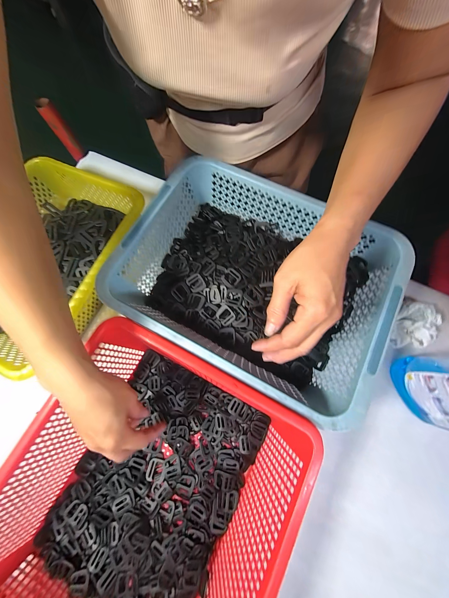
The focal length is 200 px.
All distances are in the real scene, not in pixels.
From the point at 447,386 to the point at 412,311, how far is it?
13.6 cm

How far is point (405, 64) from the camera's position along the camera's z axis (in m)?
0.180

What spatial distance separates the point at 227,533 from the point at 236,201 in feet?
1.739

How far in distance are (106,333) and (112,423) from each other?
0.105 metres

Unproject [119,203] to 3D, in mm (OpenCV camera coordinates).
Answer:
(-212, -193, 414)

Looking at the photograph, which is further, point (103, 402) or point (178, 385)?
point (178, 385)

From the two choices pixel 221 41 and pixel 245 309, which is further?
pixel 245 309

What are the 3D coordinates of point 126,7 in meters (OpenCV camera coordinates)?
(-0.074, -0.222, 0.156)

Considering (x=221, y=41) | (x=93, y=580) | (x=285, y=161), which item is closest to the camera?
(x=221, y=41)

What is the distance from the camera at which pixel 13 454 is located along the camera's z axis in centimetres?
22.6

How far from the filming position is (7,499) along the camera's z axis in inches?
9.25

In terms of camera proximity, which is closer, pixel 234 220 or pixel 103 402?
pixel 103 402

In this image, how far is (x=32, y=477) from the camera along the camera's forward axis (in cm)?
25.4

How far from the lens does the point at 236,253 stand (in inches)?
14.90

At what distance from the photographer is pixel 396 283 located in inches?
11.03

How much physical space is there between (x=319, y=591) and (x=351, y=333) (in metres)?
0.350

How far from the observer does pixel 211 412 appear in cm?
33.9

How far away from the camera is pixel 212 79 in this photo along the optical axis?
195mm

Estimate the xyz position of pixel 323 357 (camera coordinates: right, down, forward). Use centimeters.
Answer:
(15.7, 9.3, 32.2)

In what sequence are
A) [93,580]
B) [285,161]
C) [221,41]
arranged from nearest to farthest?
[221,41], [93,580], [285,161]

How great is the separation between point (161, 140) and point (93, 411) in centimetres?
52.0

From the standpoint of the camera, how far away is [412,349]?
36.8 centimetres

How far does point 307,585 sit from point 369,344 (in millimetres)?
340
